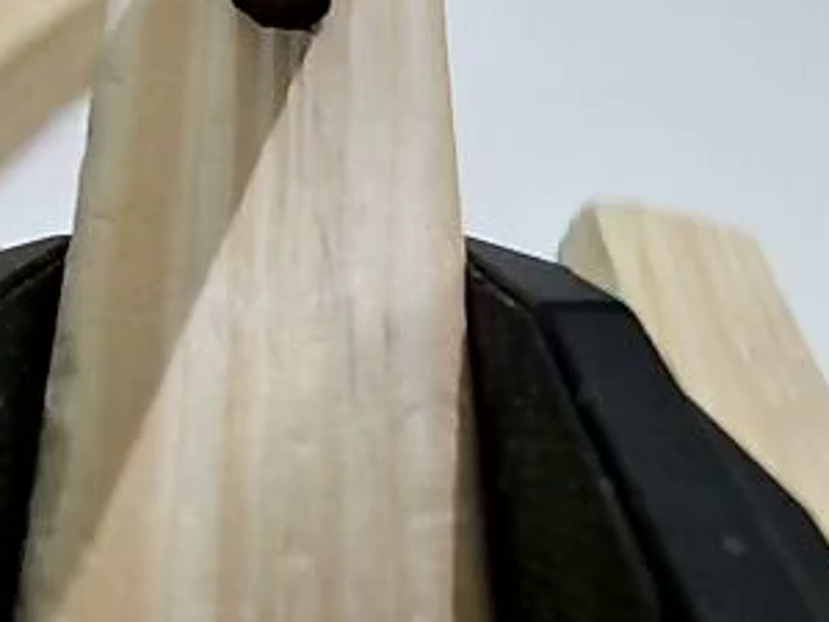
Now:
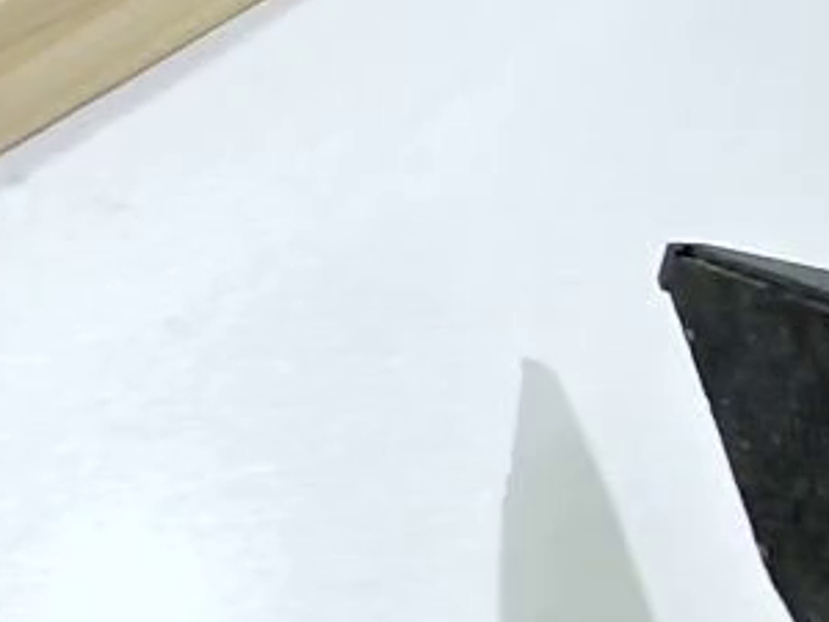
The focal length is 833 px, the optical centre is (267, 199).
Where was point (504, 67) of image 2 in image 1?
hidden
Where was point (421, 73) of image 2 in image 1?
out of view
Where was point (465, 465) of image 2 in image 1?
out of view
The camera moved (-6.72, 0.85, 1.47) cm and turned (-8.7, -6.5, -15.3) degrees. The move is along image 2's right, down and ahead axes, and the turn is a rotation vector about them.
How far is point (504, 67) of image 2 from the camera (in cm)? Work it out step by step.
Match in image 1: hidden, so can't triangulate
Estimated depth ≈ 14.9 cm
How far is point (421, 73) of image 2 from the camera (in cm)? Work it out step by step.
Match in image 1: out of view, so can't triangulate
Estimated depth ≈ 14.3 cm
